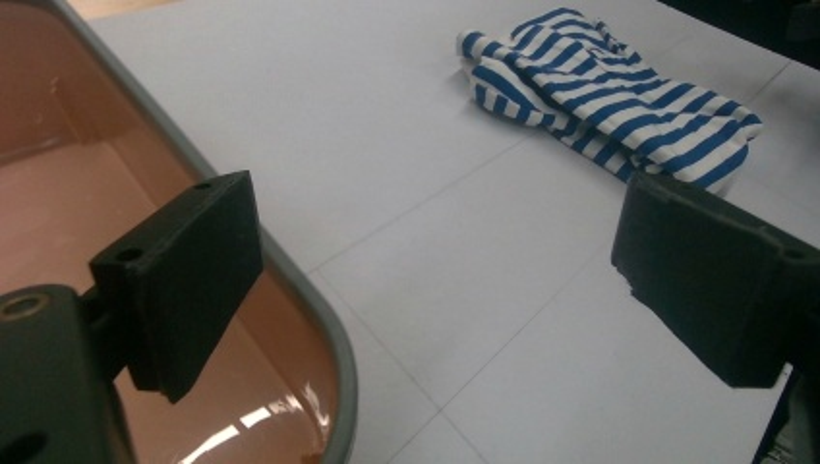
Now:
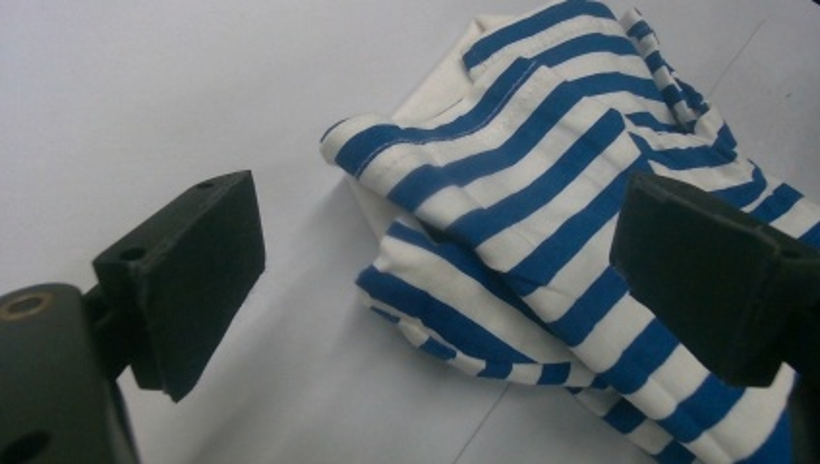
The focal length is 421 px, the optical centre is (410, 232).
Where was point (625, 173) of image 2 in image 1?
[584, 63]
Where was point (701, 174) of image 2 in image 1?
[621, 66]
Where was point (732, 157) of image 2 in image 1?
[637, 62]
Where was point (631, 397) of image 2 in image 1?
[576, 111]
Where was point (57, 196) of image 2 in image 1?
[352, 64]
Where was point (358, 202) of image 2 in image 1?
[466, 75]
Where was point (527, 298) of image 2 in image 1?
[534, 78]
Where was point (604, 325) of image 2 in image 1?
[566, 92]
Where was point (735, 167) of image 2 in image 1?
[639, 65]
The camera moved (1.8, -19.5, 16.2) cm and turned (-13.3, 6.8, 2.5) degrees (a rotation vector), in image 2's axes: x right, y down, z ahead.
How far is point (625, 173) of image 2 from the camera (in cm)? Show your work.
Same point in image 1: (584, 63)
Lens distortion: small
Corrected for the turn = (584, 63) rotated by (13.3, -6.8, -2.5) degrees = (536, -61)
Disparity in y = -61 - 173 = -234 px
Pixels from centre = -61 - 232 = -293 px
Depth = (focal length * move down - pixels from centre * move ahead) / disparity = (421 * (-19.5) - (-293) * 16.2) / (-234) = (-8209.5 - (-4746.6)) / (-234) = -3462.9 / (-234) = 14.8 cm
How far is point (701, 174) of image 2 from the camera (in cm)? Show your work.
Same point in image 1: (621, 66)
Lens distortion: small
Corrected for the turn = (621, 66) rotated by (13.3, -6.8, -2.5) degrees = (574, -57)
Disparity in y = -57 - 174 = -231 px
Pixels from centre = -57 - 232 = -289 px
Depth = (focal length * move down - pixels from centre * move ahead) / disparity = (421 * (-19.5) - (-289) * 16.2) / (-231) = (-8209.5 - (-4681.8)) / (-231) = -3527.7 / (-231) = 15.3 cm
